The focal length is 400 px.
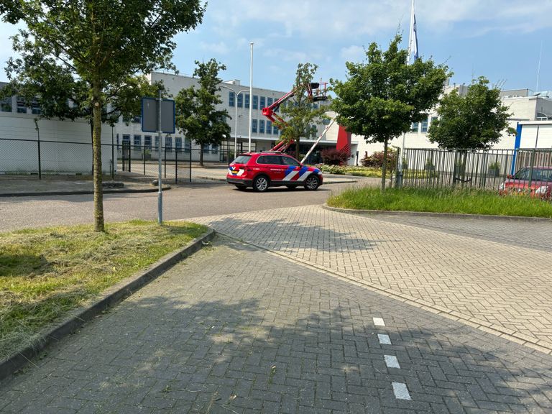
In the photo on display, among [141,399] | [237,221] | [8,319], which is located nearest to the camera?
[141,399]

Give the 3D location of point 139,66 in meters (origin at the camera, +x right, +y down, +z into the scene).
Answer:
(-2.61, -2.70, 7.65)

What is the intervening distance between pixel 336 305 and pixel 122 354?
2.44 meters

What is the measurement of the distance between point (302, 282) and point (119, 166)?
35.1m

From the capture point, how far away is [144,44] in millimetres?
7039

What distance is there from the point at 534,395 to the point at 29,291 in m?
4.84

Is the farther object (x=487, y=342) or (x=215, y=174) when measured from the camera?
(x=215, y=174)

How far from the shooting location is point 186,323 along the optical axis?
4051mm

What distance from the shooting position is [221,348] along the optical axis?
3.55m

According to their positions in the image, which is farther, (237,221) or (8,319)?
(237,221)

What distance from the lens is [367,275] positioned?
19.8 feet

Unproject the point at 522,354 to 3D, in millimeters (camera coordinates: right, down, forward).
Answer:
(2258, 1355, 3656)

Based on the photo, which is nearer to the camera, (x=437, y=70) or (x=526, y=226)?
(x=526, y=226)

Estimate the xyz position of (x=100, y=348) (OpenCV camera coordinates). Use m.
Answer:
(-1.55, 1.25, 3.51)

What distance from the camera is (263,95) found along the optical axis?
199ft

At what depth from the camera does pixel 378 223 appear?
10.8 meters

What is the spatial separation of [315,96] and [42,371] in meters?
34.1

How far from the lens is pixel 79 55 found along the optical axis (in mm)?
6789

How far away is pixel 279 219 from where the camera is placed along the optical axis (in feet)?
35.6

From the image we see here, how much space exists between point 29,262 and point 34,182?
47.2 ft

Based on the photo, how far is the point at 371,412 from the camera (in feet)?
8.95

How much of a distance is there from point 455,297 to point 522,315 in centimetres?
77

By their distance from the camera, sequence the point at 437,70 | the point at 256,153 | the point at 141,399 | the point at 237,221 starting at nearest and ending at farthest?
the point at 141,399 → the point at 237,221 → the point at 437,70 → the point at 256,153
